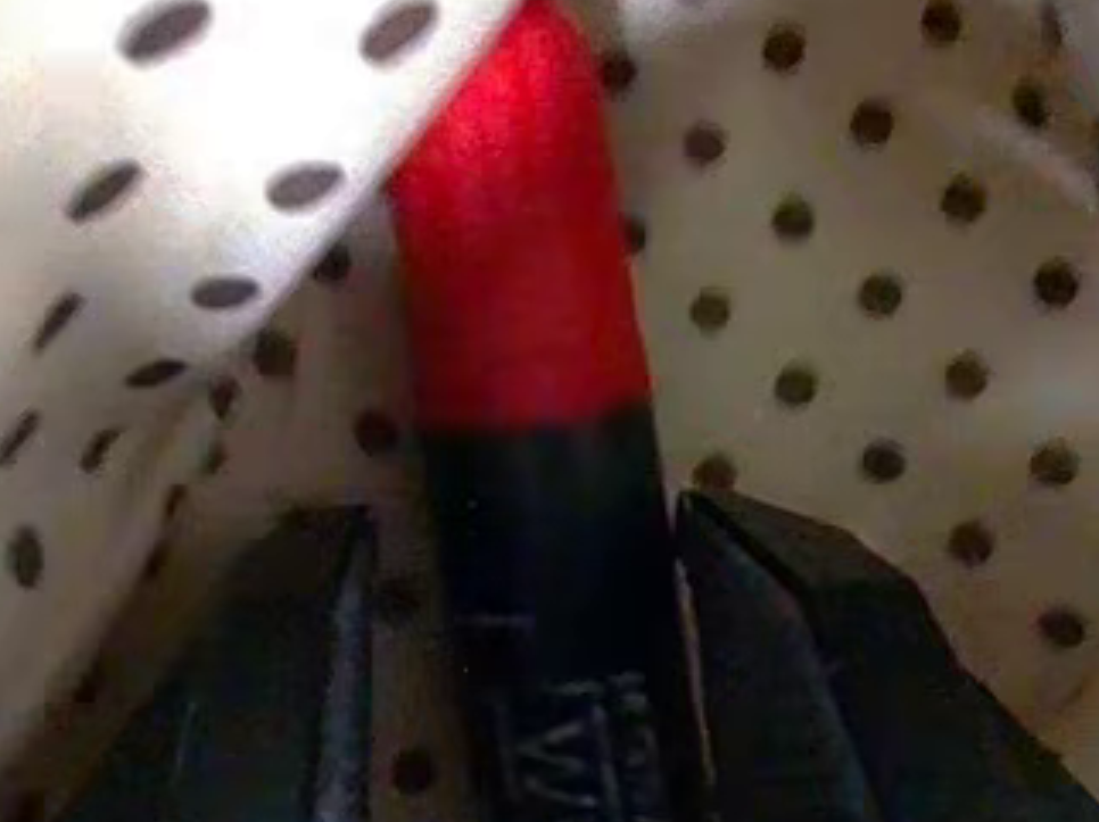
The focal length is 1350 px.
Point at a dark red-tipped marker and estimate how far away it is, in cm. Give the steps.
Pixel: (530, 370)
Edge pixels: (454, 642), (674, 610)
Size in pixels = sqrt((674 - 454)^2 + (642 - 610)^2) = 222 px
Actual size ≈ 1.6 cm
Distance = focal length * actual size / size in pixels = 1350 * 1.6 / 222 = 9.7 cm
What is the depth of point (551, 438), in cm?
9.4
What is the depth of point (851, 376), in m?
0.11
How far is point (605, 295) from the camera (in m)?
0.10
